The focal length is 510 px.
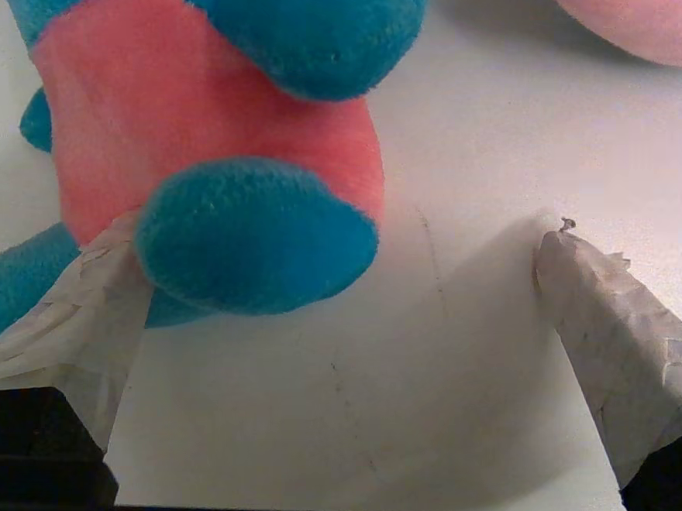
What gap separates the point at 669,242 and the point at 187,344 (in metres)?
0.141

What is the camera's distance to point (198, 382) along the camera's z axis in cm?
15.5

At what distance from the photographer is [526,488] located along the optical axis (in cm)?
13.3

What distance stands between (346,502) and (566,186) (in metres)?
0.108

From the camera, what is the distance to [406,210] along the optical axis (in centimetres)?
15.4

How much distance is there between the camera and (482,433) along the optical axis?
137mm

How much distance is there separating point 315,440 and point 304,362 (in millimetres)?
22

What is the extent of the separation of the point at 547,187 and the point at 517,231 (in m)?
0.015

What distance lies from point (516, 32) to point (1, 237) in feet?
0.636

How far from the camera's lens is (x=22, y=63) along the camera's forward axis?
191mm

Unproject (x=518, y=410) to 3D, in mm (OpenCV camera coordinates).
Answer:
(47, 41, 137)

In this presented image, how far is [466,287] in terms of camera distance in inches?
5.74

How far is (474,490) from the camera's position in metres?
0.135

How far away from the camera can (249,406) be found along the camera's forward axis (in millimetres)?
151

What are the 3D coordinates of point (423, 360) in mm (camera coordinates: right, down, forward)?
(23, 30, 144)

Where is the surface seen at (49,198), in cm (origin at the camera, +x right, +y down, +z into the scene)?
(-10.8, -2.1, 17.9)

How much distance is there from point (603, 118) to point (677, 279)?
1.91 inches

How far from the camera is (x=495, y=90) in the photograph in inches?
6.15
